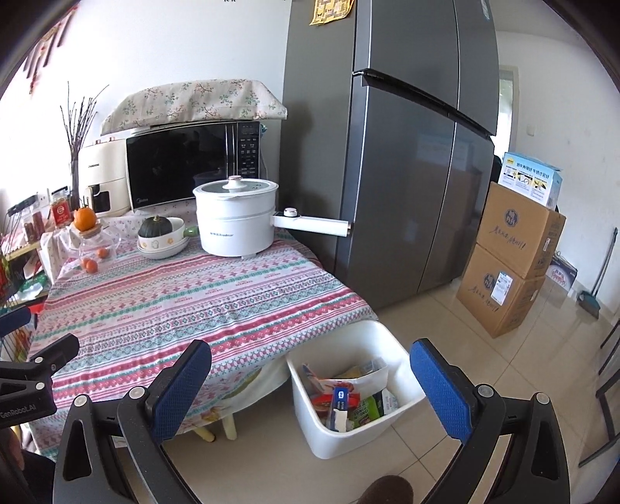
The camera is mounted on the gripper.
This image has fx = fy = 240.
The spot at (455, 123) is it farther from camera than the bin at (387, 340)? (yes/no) yes
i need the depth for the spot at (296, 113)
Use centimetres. 79.0 centimetres
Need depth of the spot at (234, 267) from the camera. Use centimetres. 57.9 centimetres
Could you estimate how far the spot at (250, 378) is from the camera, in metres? 0.412 metres
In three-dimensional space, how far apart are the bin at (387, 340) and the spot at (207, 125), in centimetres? 78.0 centimetres
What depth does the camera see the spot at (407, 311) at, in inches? 37.2 inches
